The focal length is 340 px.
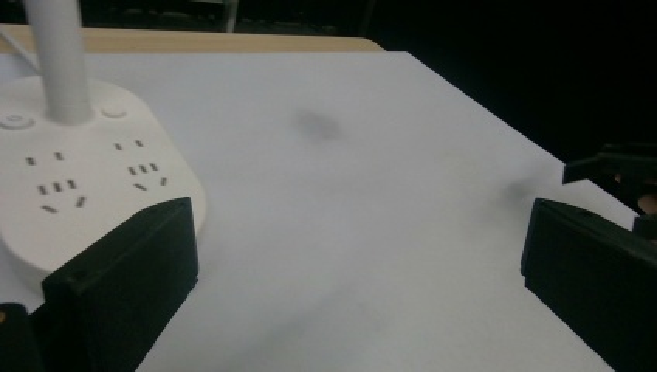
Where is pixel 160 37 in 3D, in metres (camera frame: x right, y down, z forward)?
(-0.216, -0.190, 0.428)

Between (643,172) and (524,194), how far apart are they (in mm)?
123

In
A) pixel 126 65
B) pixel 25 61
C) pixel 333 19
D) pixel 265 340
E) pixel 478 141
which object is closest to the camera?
pixel 265 340

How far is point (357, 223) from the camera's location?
29.0cm

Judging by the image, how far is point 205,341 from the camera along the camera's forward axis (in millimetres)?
184

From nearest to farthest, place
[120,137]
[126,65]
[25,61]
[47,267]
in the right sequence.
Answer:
[47,267] < [120,137] < [25,61] < [126,65]

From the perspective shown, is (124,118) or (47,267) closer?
(47,267)

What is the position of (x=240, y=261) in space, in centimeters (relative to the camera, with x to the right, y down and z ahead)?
(-5.9, 5.0, 22.6)

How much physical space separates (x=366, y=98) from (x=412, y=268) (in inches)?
10.51

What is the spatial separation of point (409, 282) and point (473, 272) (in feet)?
0.245

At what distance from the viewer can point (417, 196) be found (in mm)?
349

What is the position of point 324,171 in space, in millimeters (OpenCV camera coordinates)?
(-4, -14, 323)

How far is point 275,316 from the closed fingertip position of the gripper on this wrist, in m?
0.127

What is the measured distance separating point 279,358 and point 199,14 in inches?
85.74

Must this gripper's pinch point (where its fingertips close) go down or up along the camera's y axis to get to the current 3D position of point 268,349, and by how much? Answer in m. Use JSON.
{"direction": "down", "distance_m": 0.086}

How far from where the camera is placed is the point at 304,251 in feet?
0.820

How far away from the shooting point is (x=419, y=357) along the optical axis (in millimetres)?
223

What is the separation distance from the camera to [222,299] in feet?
0.668

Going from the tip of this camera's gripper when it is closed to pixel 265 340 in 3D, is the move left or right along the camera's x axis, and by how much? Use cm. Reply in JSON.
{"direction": "left", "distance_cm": 4.6}

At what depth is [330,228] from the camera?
27.5 centimetres

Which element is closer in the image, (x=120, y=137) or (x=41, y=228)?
(x=41, y=228)

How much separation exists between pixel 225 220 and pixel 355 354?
0.126 metres

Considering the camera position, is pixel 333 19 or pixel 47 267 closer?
pixel 47 267

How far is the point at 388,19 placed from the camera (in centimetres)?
147.1

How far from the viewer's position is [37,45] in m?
0.182

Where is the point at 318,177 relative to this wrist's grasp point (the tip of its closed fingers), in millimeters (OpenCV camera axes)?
(-19, -16, 201)

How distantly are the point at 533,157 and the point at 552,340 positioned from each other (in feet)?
1.088
